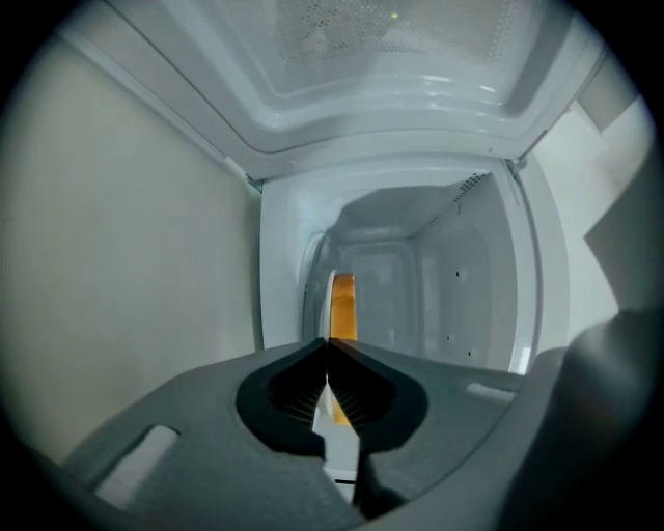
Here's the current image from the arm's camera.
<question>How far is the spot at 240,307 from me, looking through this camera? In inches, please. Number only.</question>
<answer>4.6</answer>
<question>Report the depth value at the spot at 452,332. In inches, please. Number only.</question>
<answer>8.0</answer>
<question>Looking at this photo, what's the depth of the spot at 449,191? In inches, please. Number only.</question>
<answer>5.2</answer>
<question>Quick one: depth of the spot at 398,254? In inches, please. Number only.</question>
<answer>13.5</answer>
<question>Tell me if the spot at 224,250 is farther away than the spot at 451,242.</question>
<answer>No</answer>
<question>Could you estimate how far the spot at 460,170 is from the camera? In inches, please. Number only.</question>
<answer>4.0</answer>
